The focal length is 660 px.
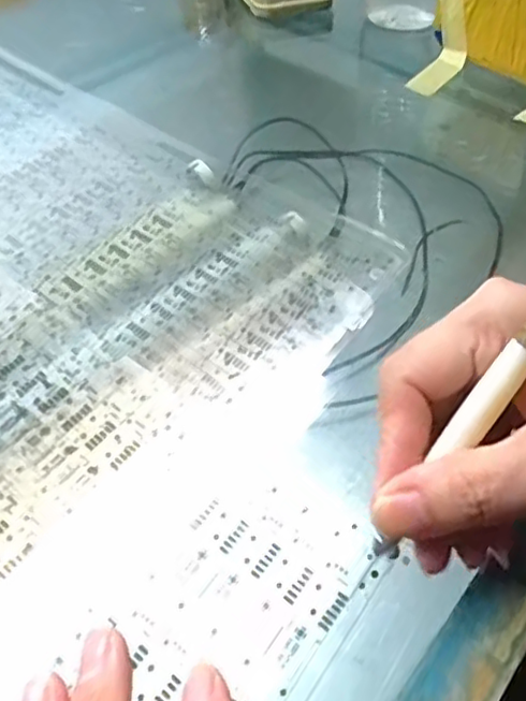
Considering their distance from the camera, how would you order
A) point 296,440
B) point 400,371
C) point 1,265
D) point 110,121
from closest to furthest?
point 400,371
point 296,440
point 1,265
point 110,121

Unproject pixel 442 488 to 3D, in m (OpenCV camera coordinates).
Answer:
(0.050, 0.037, 0.186)

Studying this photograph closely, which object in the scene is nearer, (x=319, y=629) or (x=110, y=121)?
(x=319, y=629)

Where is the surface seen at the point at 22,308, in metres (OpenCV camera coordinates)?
(-0.099, -0.020, 0.298)

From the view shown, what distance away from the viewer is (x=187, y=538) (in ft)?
0.75

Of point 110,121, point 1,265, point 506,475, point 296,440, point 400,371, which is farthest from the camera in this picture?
point 110,121

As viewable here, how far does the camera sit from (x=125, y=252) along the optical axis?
1.035ft

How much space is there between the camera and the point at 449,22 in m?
0.40

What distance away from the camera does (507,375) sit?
0.19 meters

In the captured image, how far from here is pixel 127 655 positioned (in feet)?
0.67

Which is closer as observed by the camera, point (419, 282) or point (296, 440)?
point (296, 440)

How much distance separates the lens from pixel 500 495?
17.8 cm

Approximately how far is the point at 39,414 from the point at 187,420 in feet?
0.18

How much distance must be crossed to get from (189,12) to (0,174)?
18.42 inches

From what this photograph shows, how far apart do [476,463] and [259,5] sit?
403 mm

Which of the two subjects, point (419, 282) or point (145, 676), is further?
point (419, 282)

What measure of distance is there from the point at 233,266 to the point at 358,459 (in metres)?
0.11

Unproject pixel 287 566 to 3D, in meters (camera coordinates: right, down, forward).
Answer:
(0.009, 0.065, 0.221)

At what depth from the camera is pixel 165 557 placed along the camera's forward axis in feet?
0.74

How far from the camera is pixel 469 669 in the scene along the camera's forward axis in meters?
0.20

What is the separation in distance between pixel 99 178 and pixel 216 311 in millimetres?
117

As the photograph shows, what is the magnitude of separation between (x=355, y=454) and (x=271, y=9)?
35.9 centimetres

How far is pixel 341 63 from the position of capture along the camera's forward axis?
0.77 meters
